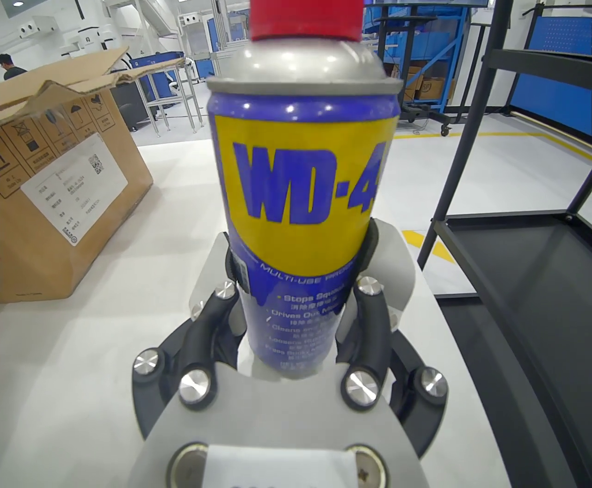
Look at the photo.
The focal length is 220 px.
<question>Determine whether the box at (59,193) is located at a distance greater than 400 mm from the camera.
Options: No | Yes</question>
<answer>No</answer>
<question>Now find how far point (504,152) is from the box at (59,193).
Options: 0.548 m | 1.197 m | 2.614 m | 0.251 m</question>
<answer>2.614 m</answer>
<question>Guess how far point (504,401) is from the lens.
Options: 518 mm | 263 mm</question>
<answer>518 mm</answer>
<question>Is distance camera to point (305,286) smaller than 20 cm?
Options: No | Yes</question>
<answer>Yes</answer>
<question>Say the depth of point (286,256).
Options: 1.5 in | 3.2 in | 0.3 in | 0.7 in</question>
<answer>3.2 in</answer>
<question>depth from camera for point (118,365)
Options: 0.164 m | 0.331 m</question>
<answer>0.164 m</answer>
